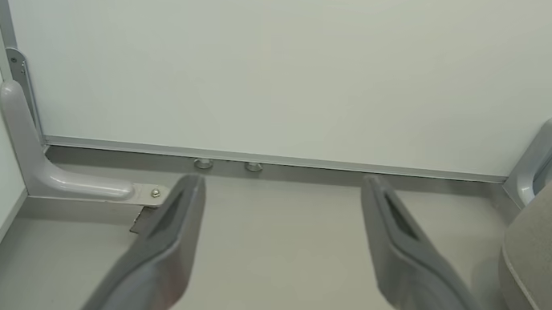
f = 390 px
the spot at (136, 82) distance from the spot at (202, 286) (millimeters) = 343
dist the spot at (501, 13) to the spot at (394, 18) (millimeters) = 175
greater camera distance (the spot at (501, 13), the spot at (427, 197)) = spot at (427, 197)
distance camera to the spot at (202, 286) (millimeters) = 589
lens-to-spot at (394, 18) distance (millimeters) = 610
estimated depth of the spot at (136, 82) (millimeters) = 630
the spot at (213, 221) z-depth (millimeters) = 697
